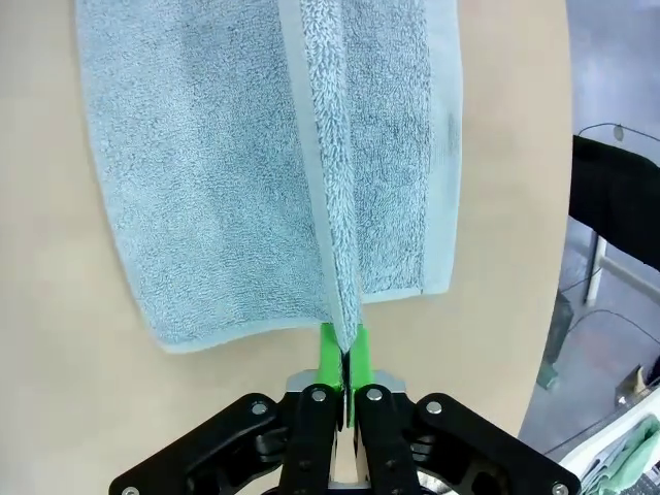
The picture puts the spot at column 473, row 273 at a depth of 22.2 cm.
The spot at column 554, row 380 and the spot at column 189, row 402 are 92.9 cm apart.
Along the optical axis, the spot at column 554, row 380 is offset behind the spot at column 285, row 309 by 61.7 cm.
